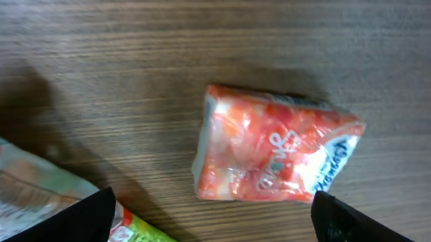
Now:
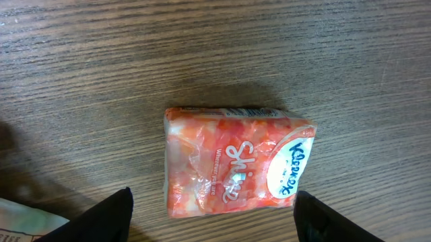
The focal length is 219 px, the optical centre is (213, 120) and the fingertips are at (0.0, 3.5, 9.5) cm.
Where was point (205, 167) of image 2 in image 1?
[245, 152]
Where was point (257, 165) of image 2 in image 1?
[298, 157]
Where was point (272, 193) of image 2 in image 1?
[306, 187]
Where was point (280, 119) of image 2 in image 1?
[328, 112]
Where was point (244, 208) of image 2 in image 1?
[274, 198]
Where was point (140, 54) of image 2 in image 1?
[191, 23]
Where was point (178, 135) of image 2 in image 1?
[224, 114]
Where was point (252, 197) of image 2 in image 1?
[285, 189]
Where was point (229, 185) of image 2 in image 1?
[265, 173]
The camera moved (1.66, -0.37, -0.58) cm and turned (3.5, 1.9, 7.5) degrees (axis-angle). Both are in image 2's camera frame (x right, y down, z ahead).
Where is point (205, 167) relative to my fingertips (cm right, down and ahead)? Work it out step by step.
Same point in image 1: (245, 152)
Lens distortion: small
Without the rotation = (245, 152) rotated by (-3.5, -1.9, -7.5) degrees = (243, 162)
Parallax in x = 243 - 205 = 38 px
Pixels from centre = 243 - 213 = 30 px
Depth = (focal length × move right - pixels from centre × move ahead) / parallax = (219 × 1.66 - 30 × (-0.58)) / 38 = (363.54 - (-17.4)) / 38 = 380.94 / 38 = 10.0 cm
Right of the camera = (x - centre x) × depth / focal length = (205 - 213) × 10.0 / 219 = -0.4 cm
Down from the camera = (y - centre y) × depth / focal length = (167 - 120) × 10.0 / 219 = 2.1 cm
Offset = (right, down, depth) - fingertips = (-0.4, 2.1, 10.0) - (0.0, 3.5, 9.5) = (-0.4, -1.4, 0.5) cm
Is that point where the fingertips would close? maybe
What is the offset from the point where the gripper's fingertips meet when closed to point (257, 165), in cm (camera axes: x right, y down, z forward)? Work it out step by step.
Same point in image 1: (298, 157)
Lens distortion: small
Without the rotation = (298, 157) rotated by (-3.5, -1.9, -7.5) degrees = (296, 159)
Parallax in x = 296 - 257 = 39 px
Pixels from centre = 296 - 213 = 83 px
Depth = (focal length × move right - pixels from centre × move ahead) / parallax = (219 × 1.66 - 83 × (-0.58)) / 39 = (363.54 - (-48.14)) / 39 = 411.68 / 39 = 10.6 cm
Right of the camera = (x - centre x) × depth / focal length = (257 - 213) × 10.6 / 219 = 2.1 cm
Down from the camera = (y - centre y) × depth / focal length = (165 - 120) × 10.6 / 219 = 2.2 cm
Offset = (right, down, depth) - fingertips = (2.1, 2.2, 10.6) - (0.0, 3.5, 9.5) = (2.1, -1.3, 1.1) cm
Is that point where the fingertips would close? no
